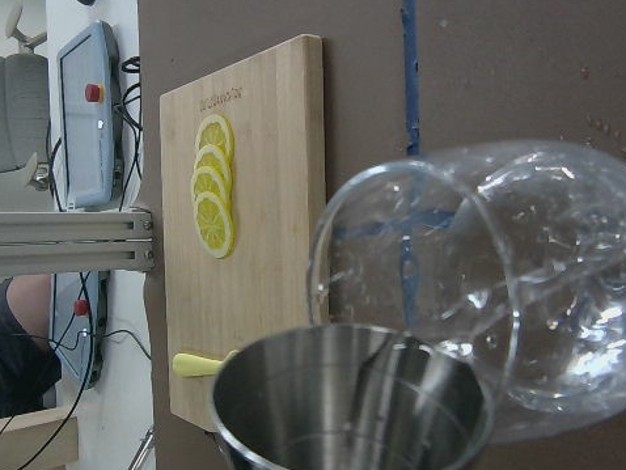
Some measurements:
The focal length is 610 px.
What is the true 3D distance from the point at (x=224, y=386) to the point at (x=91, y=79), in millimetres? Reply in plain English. The straight-line distance between the point at (x=224, y=386) and the point at (x=91, y=79) is 930 mm.
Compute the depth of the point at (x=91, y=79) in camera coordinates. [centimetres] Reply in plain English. The range from the camera to the point at (x=91, y=79) is 102.0 cm.
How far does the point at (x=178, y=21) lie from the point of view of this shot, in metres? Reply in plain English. Seen from the camera, the point at (x=178, y=21) lies at a depth of 0.621 m.
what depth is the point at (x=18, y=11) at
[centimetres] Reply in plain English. The point at (x=18, y=11) lies at roughly 200.4 cm from the camera.
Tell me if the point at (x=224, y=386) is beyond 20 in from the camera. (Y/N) N
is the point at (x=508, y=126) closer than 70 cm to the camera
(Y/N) Y
